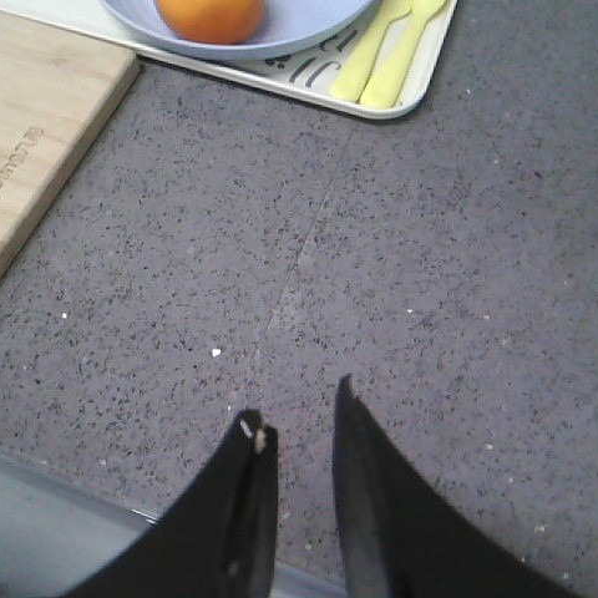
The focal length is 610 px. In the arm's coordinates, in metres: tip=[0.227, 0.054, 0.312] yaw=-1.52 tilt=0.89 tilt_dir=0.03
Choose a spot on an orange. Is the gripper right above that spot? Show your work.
Orange: at (211, 21)
Spot straight below the gripper: (301, 570)
Gap right in the picture ≈ -0.051 m
Gap up in the picture ≈ 0.316 m
Picture right, in the arm's axes = (cos(yaw), sin(yaw)) = (cos(-1.52), sin(-1.52)) = (0.051, -0.999)
Picture up, in the arm's axes = (-sin(yaw), cos(yaw)) = (0.999, 0.051)
Move = gap right × picture right + gap up × picture up = -0.051 × (0.051, -0.999) + 0.316 × (0.999, 0.051) = (0.313, 0.067) m
Goal = tip + move = (0.227, 0.054) + (0.313, 0.067) = (0.540, 0.121) m
Length of the move = √(0.313² + 0.067²) = 0.320 m
Lined up (within 0.02 m)? 0.320 ≥ 0.02, so no
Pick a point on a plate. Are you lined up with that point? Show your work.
Plate: at (293, 25)
Spot straight below the gripper: (301, 570)
Gap right in the picture ≈ 0.002 m
Gap up in the picture ≈ 0.361 m
Picture right, in the arm's axes = (cos(yaw), sin(yaw)) = (cos(-1.52), sin(-1.52)) = (0.051, -0.999)
Picture up, in the arm's axes = (-sin(yaw), cos(yaw)) = (0.999, 0.051)
Move = gap right × picture right + gap up × picture up = 0.002 × (0.051, -0.999) + 0.361 × (0.999, 0.051) = (0.361, 0.016) m
Goal = tip + move = (0.227, 0.054) + (0.361, 0.016) = (0.588, 0.070) m
Length of the move = √(0.361² + 0.016²) = 0.361 m
Lined up (within 0.02 m)? 0.361 ≥ 0.02, so no
